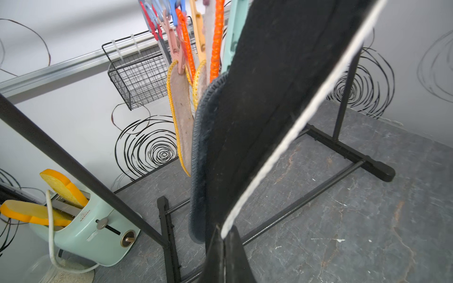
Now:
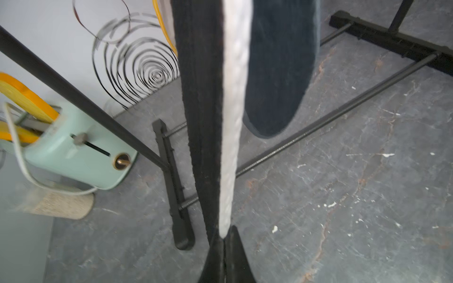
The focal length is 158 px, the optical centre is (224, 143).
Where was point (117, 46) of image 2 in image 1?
[136, 136]
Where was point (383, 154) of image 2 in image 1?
[337, 239]
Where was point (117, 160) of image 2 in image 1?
[125, 238]
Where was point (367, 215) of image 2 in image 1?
out of view
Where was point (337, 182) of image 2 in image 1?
[306, 264]
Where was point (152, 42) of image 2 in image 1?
[163, 132]
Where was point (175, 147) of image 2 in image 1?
[175, 224]
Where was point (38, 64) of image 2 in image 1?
[105, 189]
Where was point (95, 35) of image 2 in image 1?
[122, 130]
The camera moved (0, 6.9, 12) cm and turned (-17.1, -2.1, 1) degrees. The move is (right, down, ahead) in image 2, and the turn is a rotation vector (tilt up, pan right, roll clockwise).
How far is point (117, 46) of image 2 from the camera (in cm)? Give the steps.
Same point in image 1: (136, 136)
Lens distortion: small, but non-square pixels can throw off triangulation
Estimated depth ≈ 46.6 cm
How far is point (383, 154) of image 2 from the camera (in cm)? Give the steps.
Same point in image 1: (337, 239)
Lens distortion: small, but non-square pixels can throw off triangulation
Estimated depth ≈ 26.8 cm
